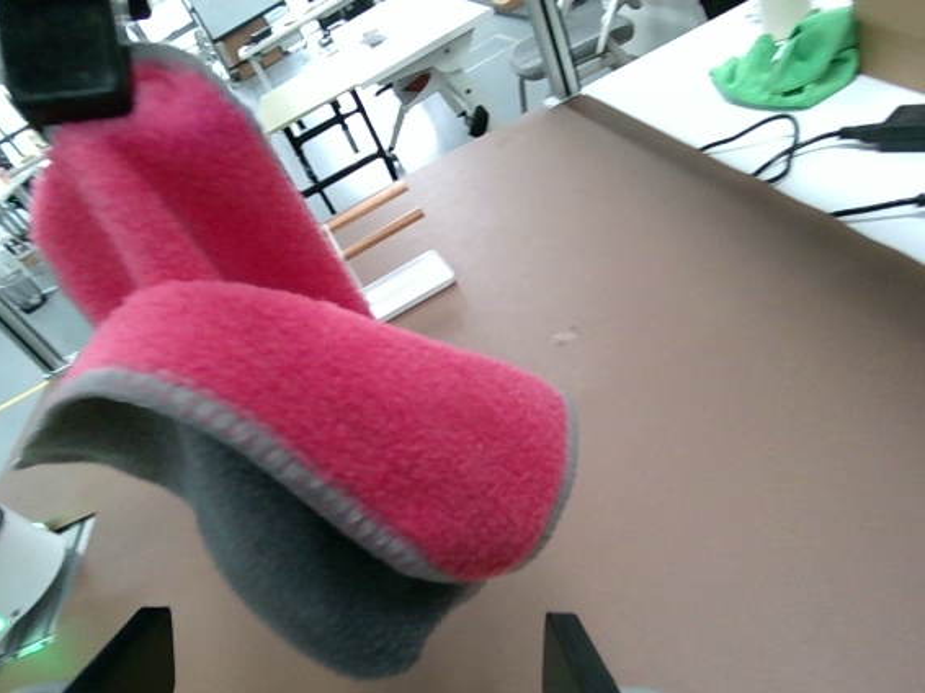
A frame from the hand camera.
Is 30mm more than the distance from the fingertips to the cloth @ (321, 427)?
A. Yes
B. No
B. No
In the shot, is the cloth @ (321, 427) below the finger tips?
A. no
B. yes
A. no
